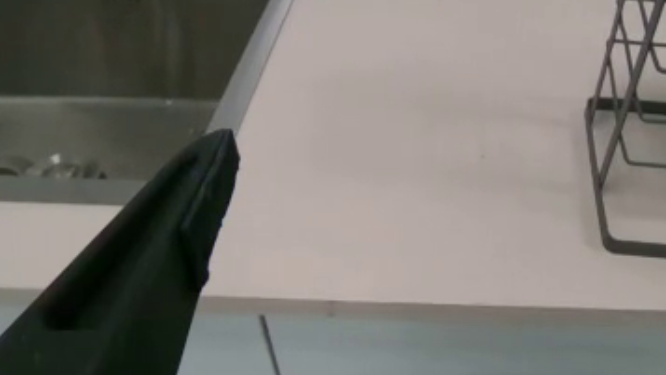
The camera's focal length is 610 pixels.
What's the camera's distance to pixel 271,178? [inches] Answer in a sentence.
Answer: The camera is separated from pixel 271,178 by 17.1 in.
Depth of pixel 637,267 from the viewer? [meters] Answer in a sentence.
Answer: Pixel 637,267 has a depth from the camera of 0.345 m.
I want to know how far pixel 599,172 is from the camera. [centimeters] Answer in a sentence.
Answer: Seen from the camera, pixel 599,172 lies at a depth of 38.3 cm.
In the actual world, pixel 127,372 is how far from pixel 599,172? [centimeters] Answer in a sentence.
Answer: Measured in 3D, the distance from pixel 127,372 to pixel 599,172 is 36.2 cm.
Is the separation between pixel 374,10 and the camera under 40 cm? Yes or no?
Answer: no
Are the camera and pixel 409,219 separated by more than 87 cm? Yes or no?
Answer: no
